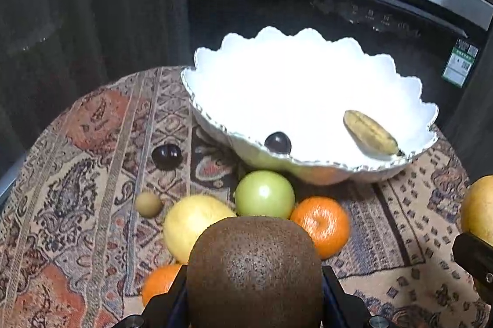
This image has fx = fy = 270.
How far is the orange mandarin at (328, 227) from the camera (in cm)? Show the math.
Real span: about 4.8 cm
Edge pixels: (304, 198), (343, 246)
Apparent span = sqrt((343 - 304)^2 + (246 - 198)^2) = 62 px
Depth = focal length * real span / apparent span = 270 * 4.8 / 62 = 20.9 cm
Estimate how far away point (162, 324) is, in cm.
7.3
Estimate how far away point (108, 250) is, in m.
0.208
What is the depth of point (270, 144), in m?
0.252
